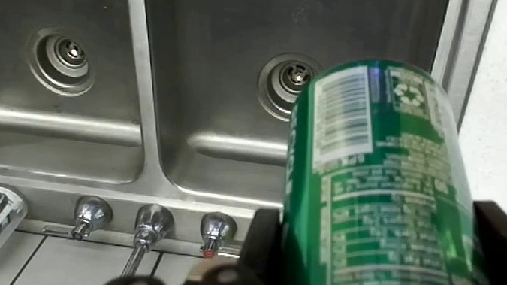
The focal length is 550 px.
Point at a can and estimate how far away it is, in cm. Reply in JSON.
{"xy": [379, 204], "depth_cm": 13.6}
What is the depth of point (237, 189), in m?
0.847
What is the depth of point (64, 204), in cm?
85.6
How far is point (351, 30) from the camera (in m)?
0.762
